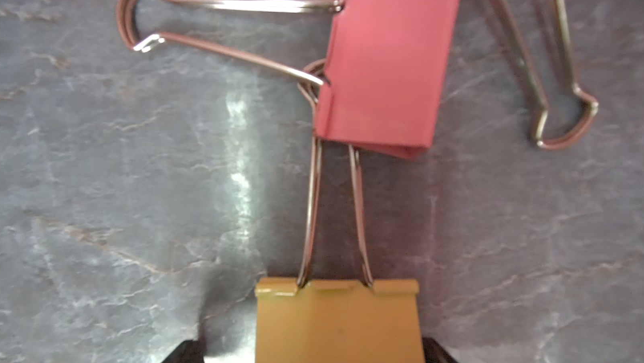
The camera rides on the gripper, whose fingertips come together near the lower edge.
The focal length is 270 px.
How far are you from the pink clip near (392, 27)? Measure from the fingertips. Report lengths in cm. 9.8 centimetres
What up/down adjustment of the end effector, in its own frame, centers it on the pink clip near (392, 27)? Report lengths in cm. 9.4 centimetres up
